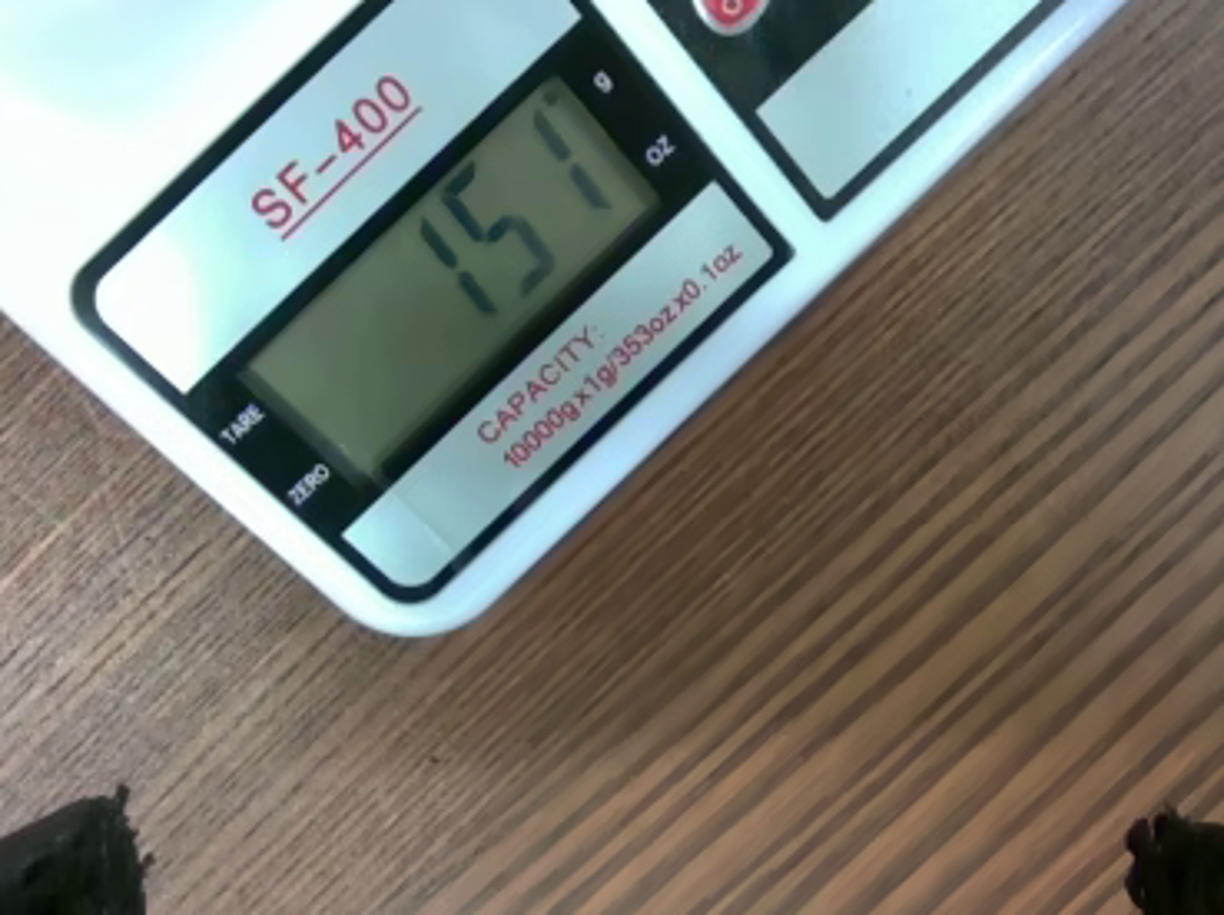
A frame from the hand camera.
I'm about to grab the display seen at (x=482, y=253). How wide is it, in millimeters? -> 19 mm
